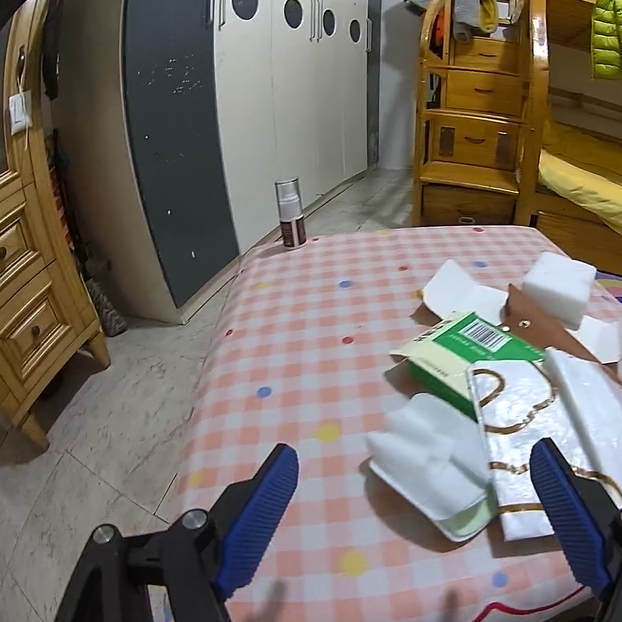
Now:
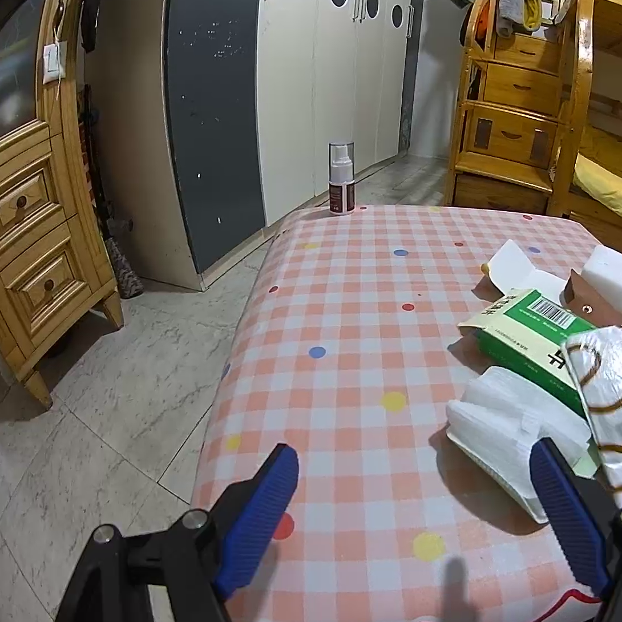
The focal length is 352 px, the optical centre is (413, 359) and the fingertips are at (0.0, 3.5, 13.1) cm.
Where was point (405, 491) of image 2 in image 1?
[336, 514]
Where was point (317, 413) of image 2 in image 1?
[263, 448]
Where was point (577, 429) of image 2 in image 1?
[481, 452]
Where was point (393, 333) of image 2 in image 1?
[332, 367]
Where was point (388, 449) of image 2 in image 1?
[322, 477]
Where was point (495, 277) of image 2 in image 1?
[430, 301]
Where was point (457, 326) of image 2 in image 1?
[391, 355]
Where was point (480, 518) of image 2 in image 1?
[403, 537]
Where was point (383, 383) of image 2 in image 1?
[320, 417]
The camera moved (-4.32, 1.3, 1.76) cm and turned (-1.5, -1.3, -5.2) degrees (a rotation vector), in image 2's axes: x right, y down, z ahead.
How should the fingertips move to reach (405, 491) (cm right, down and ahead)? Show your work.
In image 1: (336, 514)
Lens distortion: too large to triangulate
Estimated depth: about 16.7 cm
Right of the camera: about -0.4 cm
Down from the camera: about 6.6 cm
From the fingertips = (right, down, depth) - fingertips = (-0.4, 6.6, 16.7) - (0.0, 3.5, 13.1) = (-0.4, 3.1, 3.6) cm
If I closed now, would that point be between the fingertips? no
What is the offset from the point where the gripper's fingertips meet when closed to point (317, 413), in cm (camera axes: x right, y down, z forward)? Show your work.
In image 1: (263, 448)
Lens distortion: too large to triangulate
Estimated depth: about 19.9 cm
Right of the camera: about -5.6 cm
Down from the camera: about 3.2 cm
From the fingertips = (right, down, depth) - fingertips = (-5.6, 3.2, 19.9) - (0.0, 3.5, 13.1) = (-5.6, -0.3, 6.8) cm
If I closed now, would that point be between the fingertips? no
